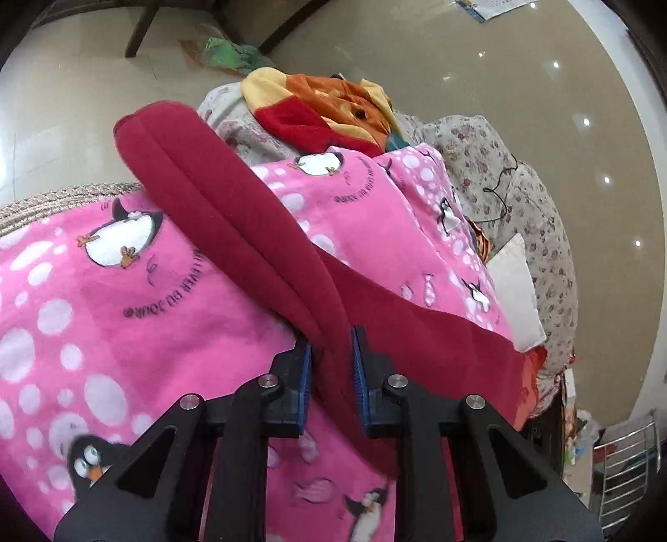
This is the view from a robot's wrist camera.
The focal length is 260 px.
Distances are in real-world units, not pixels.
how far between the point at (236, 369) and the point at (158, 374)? Approximately 3.3 cm.
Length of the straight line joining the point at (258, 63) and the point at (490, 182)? About 124.9 cm.
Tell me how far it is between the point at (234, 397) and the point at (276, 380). Best guess: 1.5 cm.
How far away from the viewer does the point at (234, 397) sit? Close to 6.8 cm.
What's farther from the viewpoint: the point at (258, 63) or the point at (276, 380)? Looks like the point at (258, 63).
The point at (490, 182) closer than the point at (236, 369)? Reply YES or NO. NO
